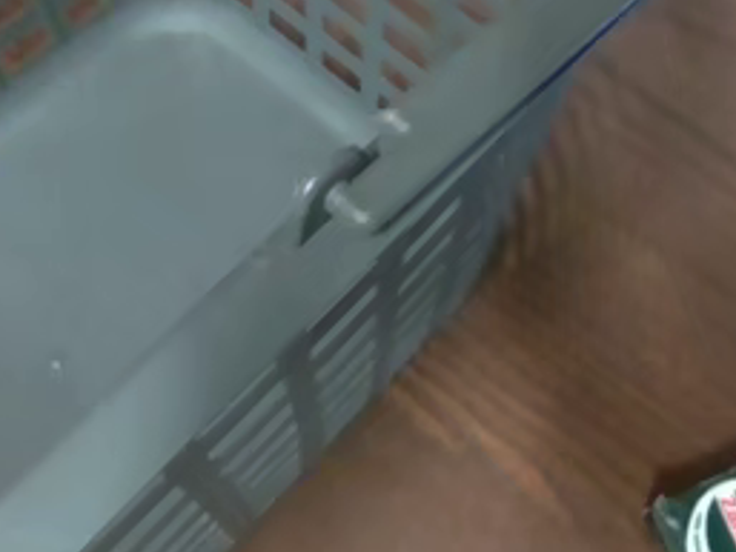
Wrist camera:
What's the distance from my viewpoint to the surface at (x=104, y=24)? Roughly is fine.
~19 inches.
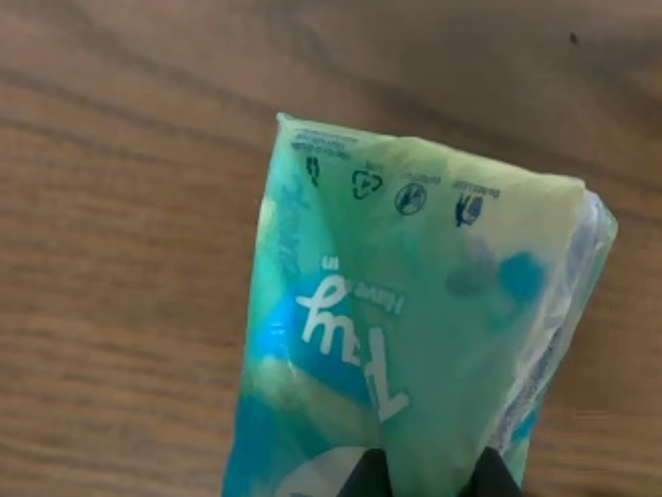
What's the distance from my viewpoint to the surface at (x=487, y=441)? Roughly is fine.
~3 inches.
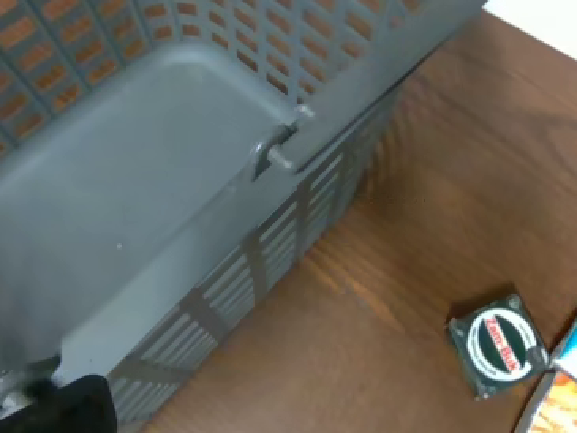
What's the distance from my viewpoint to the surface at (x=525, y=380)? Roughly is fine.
~15 inches.
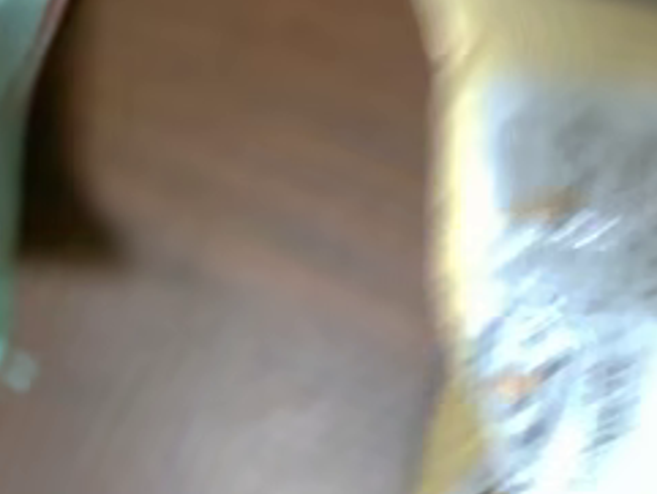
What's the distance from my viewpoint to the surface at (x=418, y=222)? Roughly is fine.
~8 inches.
